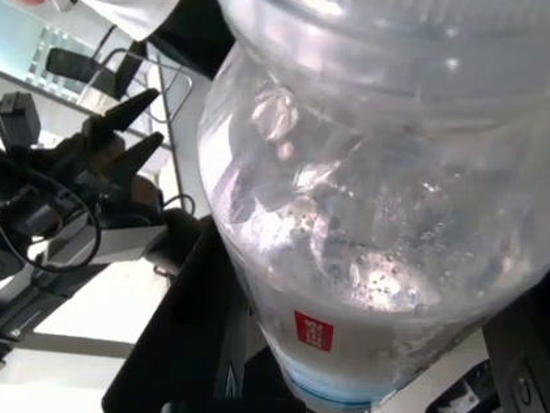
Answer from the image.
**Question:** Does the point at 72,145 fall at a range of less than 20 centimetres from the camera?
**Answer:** No.

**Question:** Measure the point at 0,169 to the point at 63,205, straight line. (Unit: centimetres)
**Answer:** 6.8 centimetres.

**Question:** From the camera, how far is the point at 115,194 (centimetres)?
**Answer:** 49.8 centimetres.

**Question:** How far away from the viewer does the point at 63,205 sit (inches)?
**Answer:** 19.3 inches.

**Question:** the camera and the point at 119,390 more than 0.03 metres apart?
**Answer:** Yes.

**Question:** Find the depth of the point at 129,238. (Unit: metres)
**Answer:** 0.525 metres.

